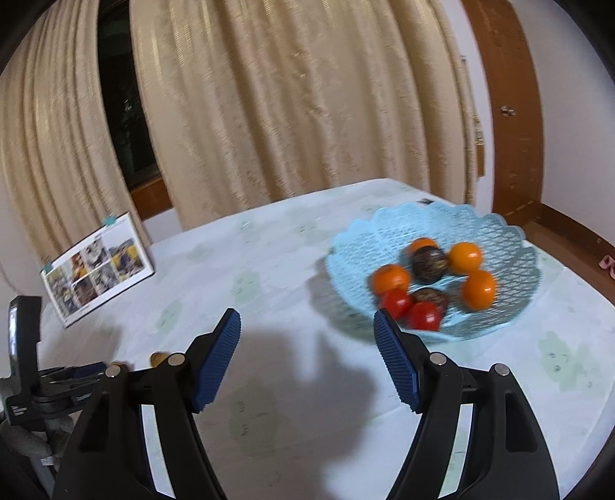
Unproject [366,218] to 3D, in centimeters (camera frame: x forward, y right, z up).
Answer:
(40.1, 10.7, 5.9)

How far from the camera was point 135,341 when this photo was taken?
24.7cm

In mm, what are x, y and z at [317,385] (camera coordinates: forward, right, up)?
(166, 10, -106)

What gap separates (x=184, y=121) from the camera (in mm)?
578

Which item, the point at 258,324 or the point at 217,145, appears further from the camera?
the point at 217,145

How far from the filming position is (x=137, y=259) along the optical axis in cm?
39.5

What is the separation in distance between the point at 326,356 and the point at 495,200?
1588mm

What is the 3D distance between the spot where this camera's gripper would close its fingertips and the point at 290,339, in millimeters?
98

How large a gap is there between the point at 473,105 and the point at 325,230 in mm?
1165

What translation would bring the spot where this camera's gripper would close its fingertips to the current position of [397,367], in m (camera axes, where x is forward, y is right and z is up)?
(-0.050, 0.035, -0.009)

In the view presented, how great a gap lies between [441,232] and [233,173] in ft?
1.793

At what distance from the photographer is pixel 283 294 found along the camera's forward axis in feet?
0.910

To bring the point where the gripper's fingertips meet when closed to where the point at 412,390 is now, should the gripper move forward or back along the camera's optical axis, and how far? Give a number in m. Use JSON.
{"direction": "back", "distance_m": 0.067}

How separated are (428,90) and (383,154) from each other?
341mm

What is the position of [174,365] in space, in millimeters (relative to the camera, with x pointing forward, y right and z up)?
(67, -46, -40)

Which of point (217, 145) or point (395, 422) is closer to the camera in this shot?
point (395, 422)

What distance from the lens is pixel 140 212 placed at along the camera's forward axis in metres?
0.694

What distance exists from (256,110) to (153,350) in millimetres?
607

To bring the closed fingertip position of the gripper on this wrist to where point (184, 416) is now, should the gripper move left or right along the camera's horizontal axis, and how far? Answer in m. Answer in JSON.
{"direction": "left", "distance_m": 0.034}

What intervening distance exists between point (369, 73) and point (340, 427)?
86.7cm

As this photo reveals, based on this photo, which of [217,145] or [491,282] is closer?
[491,282]

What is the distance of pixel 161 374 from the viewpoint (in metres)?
0.061

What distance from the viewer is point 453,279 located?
219 mm

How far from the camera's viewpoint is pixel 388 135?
0.706 m

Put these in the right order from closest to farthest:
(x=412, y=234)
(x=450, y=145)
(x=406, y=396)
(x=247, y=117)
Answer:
(x=406, y=396)
(x=412, y=234)
(x=247, y=117)
(x=450, y=145)

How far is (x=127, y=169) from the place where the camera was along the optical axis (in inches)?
28.38

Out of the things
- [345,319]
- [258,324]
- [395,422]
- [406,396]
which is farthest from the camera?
[258,324]
